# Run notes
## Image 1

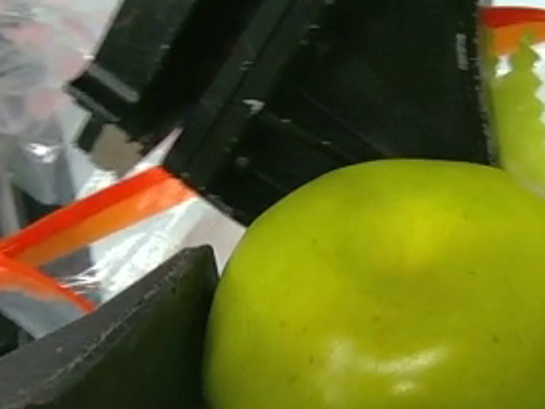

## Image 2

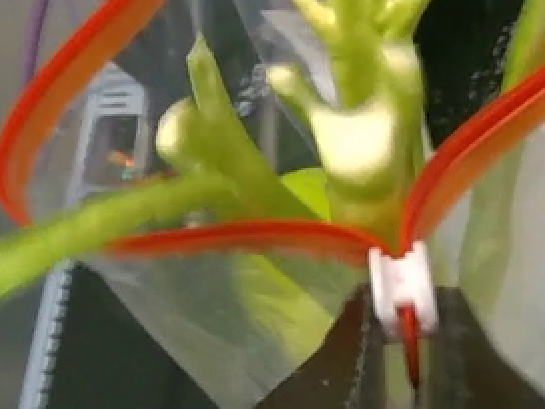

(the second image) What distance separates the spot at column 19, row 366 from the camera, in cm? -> The camera is 47.9 cm from the spot at column 19, row 366.
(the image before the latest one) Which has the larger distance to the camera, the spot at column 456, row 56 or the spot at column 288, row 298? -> The spot at column 456, row 56 is the more distant one.
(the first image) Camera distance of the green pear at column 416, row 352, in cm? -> Depth: 11.5 cm.
